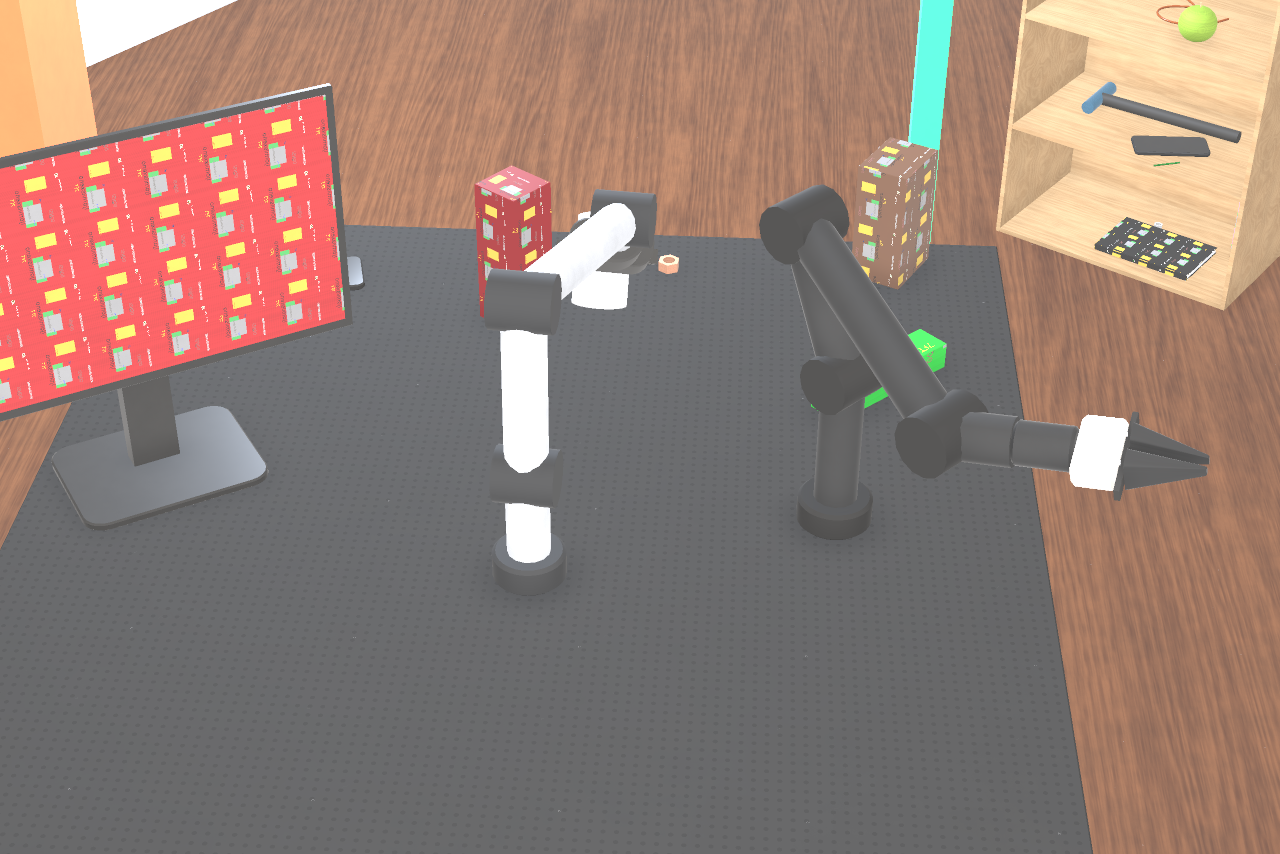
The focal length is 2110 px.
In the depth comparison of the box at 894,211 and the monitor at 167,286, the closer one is the monitor.
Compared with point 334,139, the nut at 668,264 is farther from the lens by forty-eight centimetres.
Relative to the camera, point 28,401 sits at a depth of two hundred thirty-three centimetres.
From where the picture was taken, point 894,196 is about two hundred seventy-three centimetres away.
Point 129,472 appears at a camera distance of two hundred forty-five centimetres.
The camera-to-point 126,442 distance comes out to two hundred forty-six centimetres.
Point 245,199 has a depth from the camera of two hundred thirty-four centimetres.
